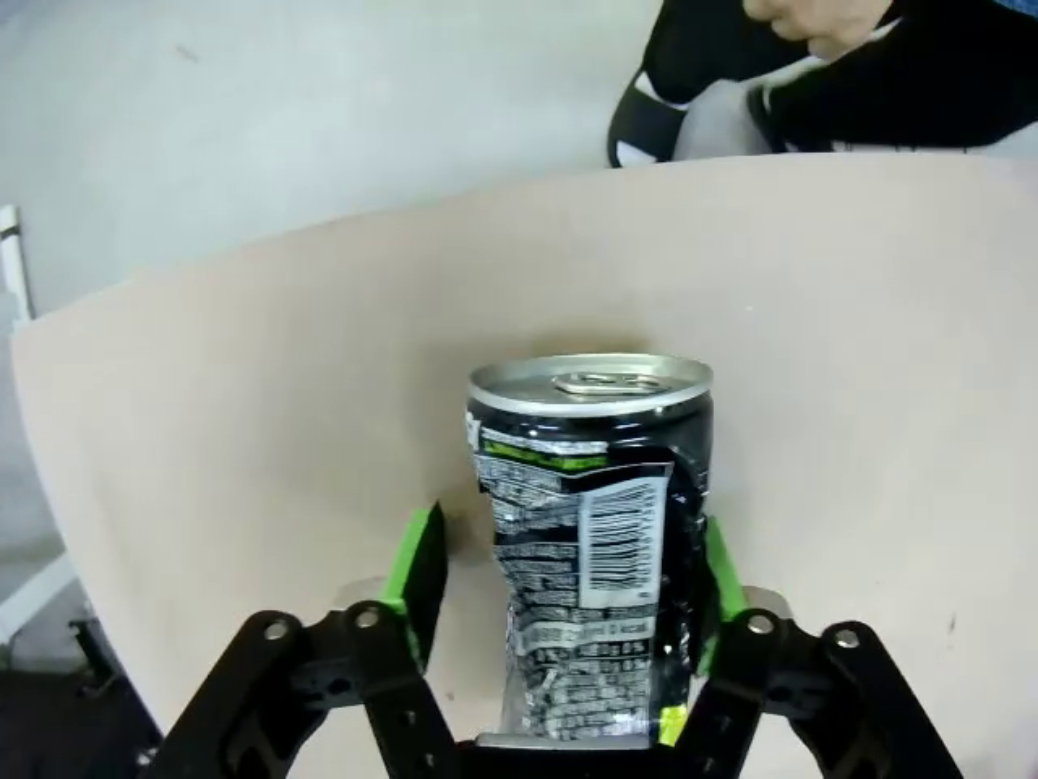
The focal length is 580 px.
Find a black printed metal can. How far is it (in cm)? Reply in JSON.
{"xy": [589, 445], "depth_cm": 10.5}
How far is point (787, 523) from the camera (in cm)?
14.8
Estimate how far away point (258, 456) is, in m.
0.142
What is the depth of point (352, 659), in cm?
9.4
